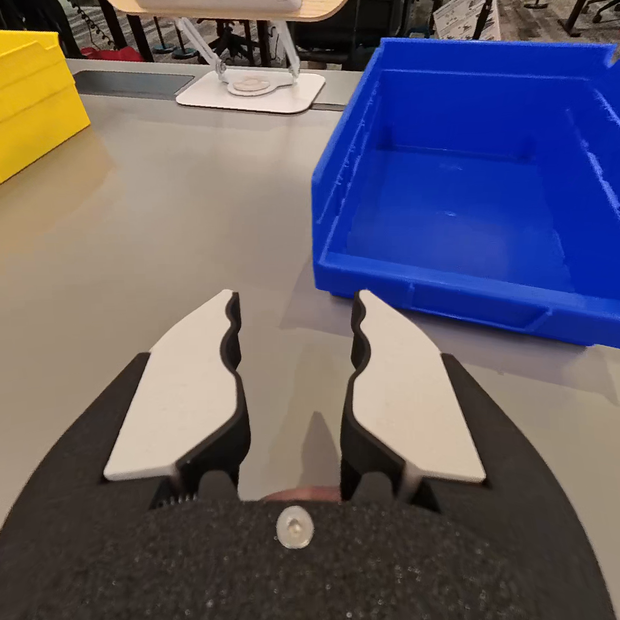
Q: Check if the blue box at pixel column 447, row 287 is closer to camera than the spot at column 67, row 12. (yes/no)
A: Yes.
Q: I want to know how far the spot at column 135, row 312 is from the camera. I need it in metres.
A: It's roughly 0.241 m from the lens.
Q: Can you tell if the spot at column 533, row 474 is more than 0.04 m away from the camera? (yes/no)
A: Yes.
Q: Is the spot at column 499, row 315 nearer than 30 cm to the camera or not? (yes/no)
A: Yes.
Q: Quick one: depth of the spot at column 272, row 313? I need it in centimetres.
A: Estimated at 24.0 cm.
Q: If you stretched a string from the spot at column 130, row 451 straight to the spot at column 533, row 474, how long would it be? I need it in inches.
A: approx 3.2 in
